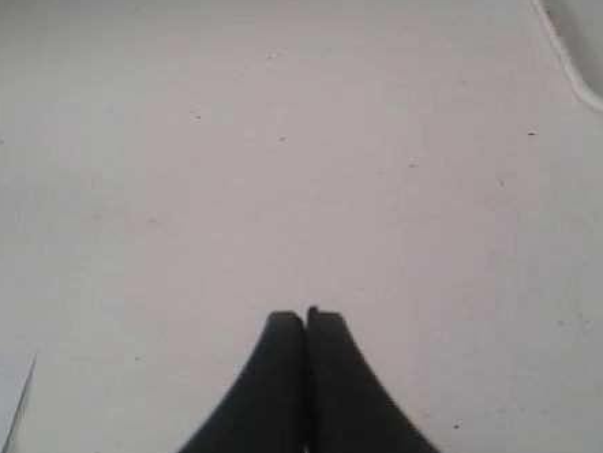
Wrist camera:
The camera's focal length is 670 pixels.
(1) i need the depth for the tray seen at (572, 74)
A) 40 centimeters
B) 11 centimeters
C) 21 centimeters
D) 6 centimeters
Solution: A
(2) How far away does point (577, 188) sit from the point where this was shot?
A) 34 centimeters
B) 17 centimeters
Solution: A
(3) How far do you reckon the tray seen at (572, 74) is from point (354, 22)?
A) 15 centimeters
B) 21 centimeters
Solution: A
